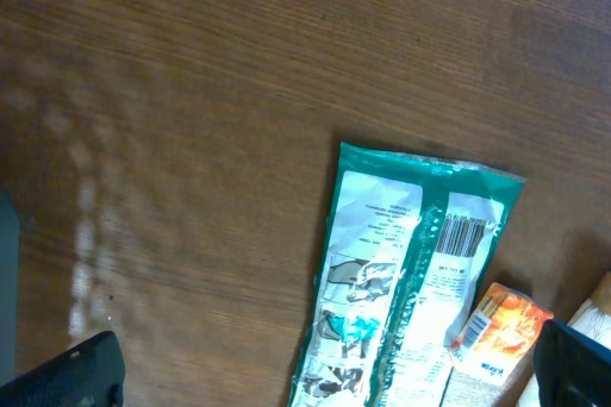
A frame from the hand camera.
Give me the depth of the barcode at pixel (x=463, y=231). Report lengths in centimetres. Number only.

29.0

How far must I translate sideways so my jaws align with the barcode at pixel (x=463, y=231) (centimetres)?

right 10.7

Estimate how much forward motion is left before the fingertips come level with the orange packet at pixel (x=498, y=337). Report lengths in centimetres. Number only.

15.6

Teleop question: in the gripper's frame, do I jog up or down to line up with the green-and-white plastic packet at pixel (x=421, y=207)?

down

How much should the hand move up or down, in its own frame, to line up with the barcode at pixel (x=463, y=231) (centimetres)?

down 6.6

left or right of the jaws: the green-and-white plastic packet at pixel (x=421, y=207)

right

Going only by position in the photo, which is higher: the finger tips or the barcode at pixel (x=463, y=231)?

the barcode at pixel (x=463, y=231)

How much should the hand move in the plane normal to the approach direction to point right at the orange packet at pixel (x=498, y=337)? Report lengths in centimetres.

right 13.8 and down 14.3

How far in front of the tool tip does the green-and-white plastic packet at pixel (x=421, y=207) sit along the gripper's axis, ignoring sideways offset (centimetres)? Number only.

18.5

